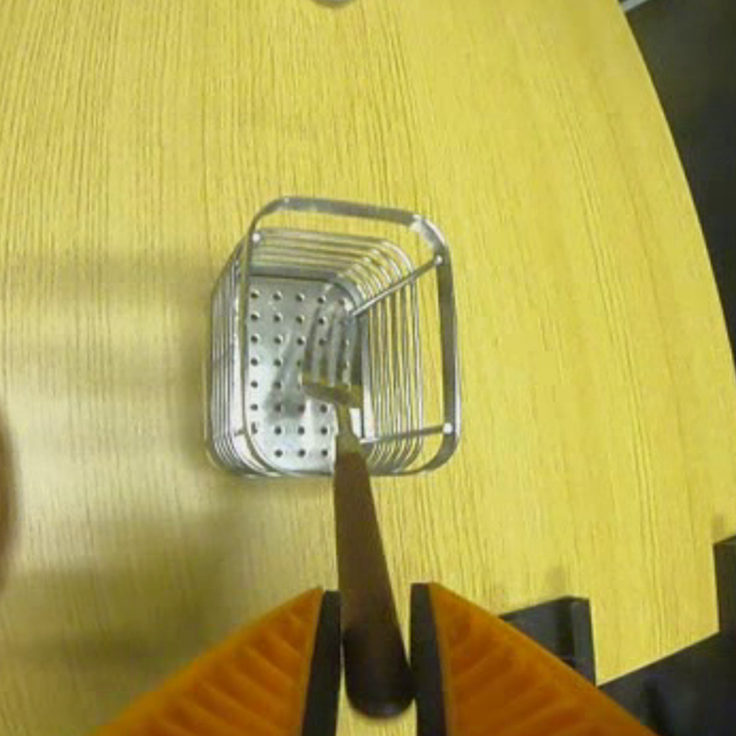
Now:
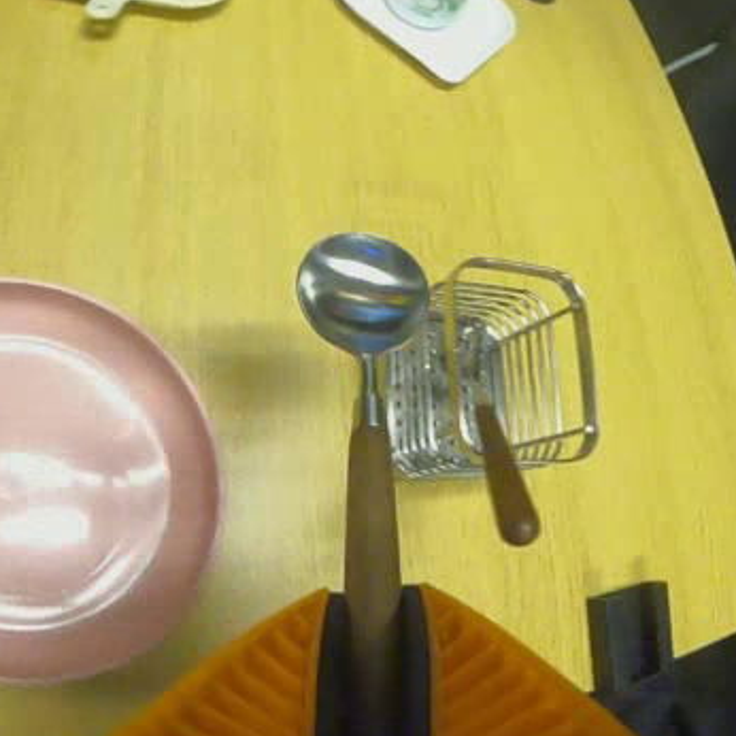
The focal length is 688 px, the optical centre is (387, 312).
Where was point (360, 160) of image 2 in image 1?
[209, 88]
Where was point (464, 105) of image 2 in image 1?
[352, 24]
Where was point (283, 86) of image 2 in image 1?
[128, 10]
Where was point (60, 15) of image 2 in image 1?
out of view
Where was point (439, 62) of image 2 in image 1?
out of view
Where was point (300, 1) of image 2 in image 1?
out of view
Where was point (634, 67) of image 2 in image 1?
out of view
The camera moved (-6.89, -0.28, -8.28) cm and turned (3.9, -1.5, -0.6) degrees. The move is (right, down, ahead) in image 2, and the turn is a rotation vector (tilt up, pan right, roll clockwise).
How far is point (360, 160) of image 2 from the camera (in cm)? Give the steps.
Match in image 1: (209, 88)
Lens distortion: too large to triangulate
Depth ~ 44.2 cm
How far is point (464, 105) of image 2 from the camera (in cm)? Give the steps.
Match in image 1: (352, 24)
Lens distortion: too large to triangulate
Depth ~ 50.0 cm
